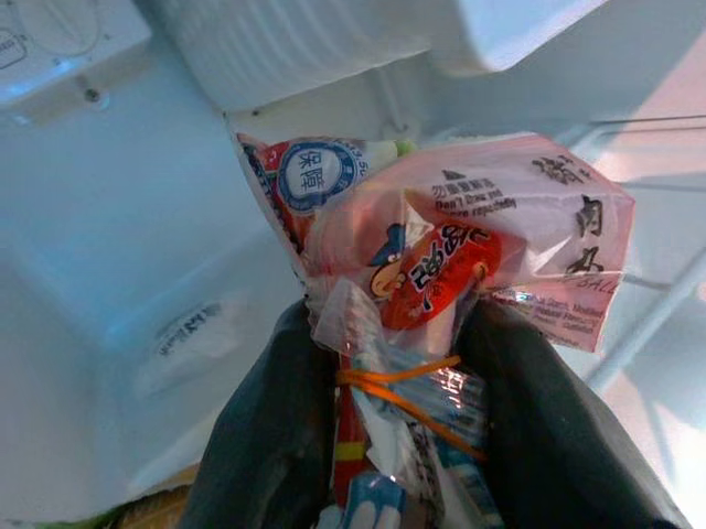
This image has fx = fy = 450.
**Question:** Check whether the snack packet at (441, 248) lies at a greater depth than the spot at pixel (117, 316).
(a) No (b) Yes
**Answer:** a

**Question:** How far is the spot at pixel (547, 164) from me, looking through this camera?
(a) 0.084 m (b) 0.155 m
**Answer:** a

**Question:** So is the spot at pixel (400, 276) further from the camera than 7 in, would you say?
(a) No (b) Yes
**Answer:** a

